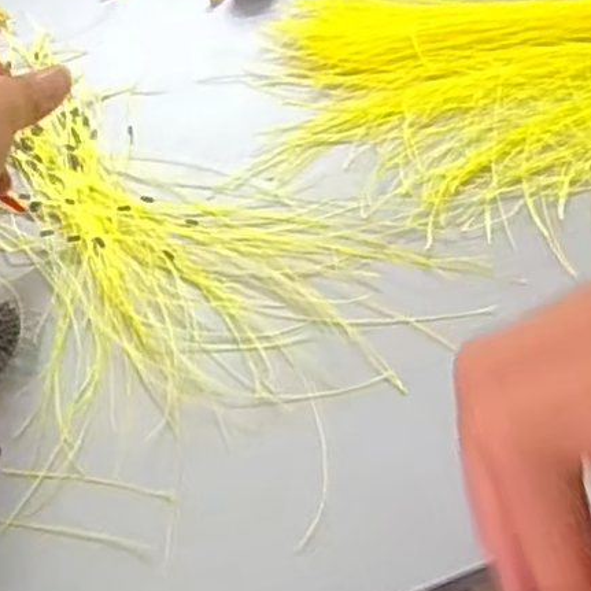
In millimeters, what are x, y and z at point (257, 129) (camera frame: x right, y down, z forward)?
(-19, -82, 425)

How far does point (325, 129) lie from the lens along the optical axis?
0.43 metres

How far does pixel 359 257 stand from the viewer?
382 mm

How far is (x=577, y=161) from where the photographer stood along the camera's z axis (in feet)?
1.43

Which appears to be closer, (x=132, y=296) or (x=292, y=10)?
(x=132, y=296)

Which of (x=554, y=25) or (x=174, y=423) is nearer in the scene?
(x=174, y=423)

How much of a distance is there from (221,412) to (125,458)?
39 mm

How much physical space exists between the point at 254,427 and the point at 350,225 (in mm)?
111

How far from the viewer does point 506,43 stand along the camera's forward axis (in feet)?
1.57

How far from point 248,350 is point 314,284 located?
0.04 m

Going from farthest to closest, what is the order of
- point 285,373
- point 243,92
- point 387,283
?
point 243,92 > point 387,283 > point 285,373

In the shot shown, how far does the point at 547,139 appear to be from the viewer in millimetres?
440

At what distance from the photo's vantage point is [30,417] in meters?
0.31

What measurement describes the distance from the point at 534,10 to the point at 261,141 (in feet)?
0.65

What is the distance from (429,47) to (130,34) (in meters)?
0.16

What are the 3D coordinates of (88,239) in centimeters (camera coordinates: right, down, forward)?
(-8.8, -2.4, 36.1)

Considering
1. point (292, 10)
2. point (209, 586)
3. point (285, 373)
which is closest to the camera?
point (209, 586)

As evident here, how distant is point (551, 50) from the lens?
48.1 cm

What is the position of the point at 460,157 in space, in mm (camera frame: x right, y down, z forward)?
(79, -68, 428)

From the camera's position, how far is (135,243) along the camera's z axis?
36.5 cm

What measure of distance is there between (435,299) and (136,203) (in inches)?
5.31

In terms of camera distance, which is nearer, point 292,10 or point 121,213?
point 121,213

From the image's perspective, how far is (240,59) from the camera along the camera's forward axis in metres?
0.46
